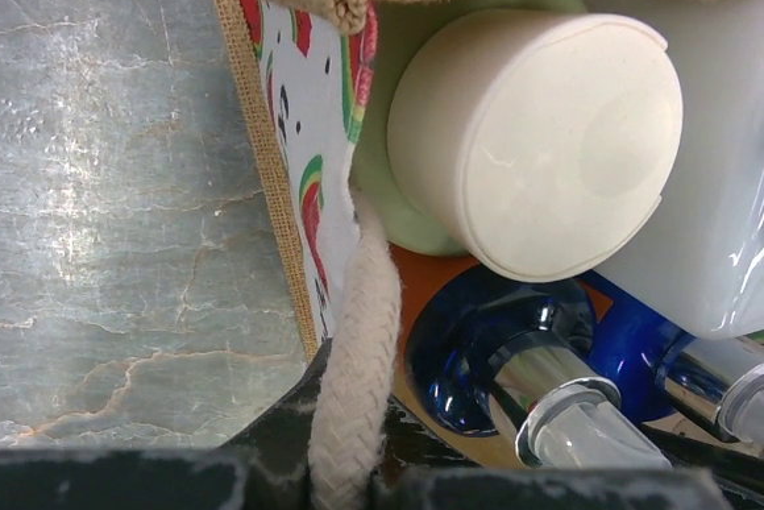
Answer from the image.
[INFO] L/R of the white bottle @ (692, 264) w.r.t. gripper: right
[INFO] end effector lateral offset to the cream-capped cylinder: right by 3.2cm
